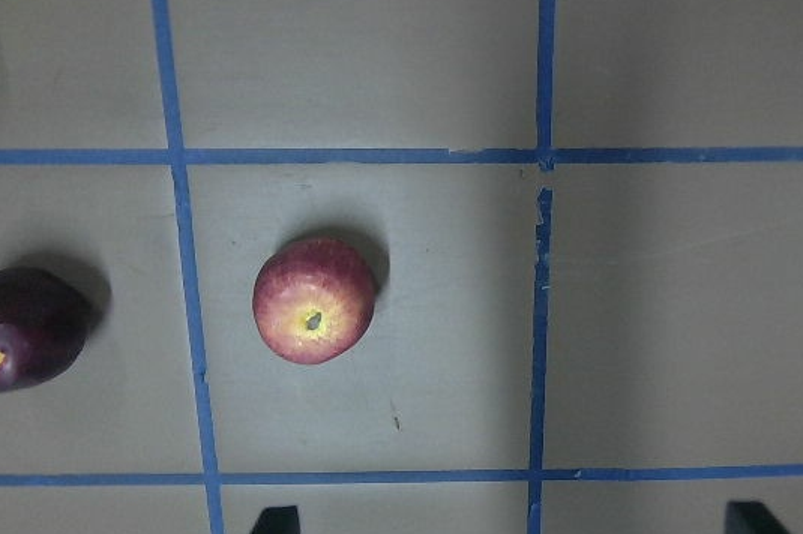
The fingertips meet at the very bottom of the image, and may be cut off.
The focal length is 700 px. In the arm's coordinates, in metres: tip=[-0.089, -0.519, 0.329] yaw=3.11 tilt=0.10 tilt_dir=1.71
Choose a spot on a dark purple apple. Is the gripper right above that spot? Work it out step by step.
Dark purple apple: at (27, 317)
Spot straight below the gripper: (466, 252)
Error right in the picture: about -0.264 m
Error up in the picture: about -0.020 m
Picture right, in the arm's axes = (cos(yaw), sin(yaw)) = (cos(3.11), sin(3.11)) = (-1.000, 0.032)
Picture up, in the arm's axes = (-sin(yaw), cos(yaw)) = (-0.032, -1.000)
Move = error right * picture right + error up * picture up = -0.264 * (-1.000, 0.032) + (-0.020) * (-0.032, -1.000) = (0.265, 0.012) m
Target = tip + move = (-0.089, -0.519) + (0.265, 0.012) = (0.176, -0.507) m
Distance to move = sqrt(0.265^2 + 0.012^2) = 0.265 m
Lined up (within 0.02 m)? 0.265 >= 0.02, so no
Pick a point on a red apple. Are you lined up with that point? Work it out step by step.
Red apple: at (315, 288)
Spot straight below the gripper: (466, 252)
Error right in the picture: about -0.092 m
Error up in the picture: about -0.007 m
Picture right, in the arm's axes = (cos(yaw), sin(yaw)) = (cos(3.11), sin(3.11)) = (-1.000, 0.032)
Picture up, in the arm's axes = (-sin(yaw), cos(yaw)) = (-0.032, -1.000)
Move = error right * picture right + error up * picture up = -0.092 * (-1.000, 0.032) + (-0.007) * (-0.032, -1.000) = (0.092, 0.004) m
Target = tip + move = (-0.089, -0.519) + (0.092, 0.004) = (0.003, -0.515) m
Distance to move = sqrt(0.092^2 + 0.004^2) = 0.092 m
Lined up (within 0.02 m)? 0.092 >= 0.02, so no
